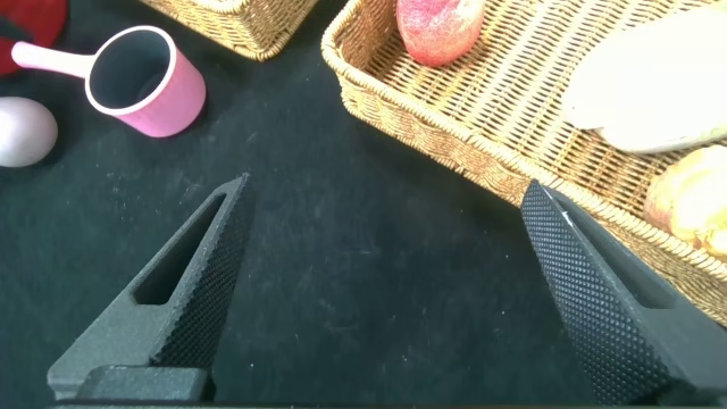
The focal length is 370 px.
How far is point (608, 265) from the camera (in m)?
0.088
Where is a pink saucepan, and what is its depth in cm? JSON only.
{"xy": [144, 83], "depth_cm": 37.3}
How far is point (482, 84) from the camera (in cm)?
30.5
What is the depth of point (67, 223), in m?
0.347
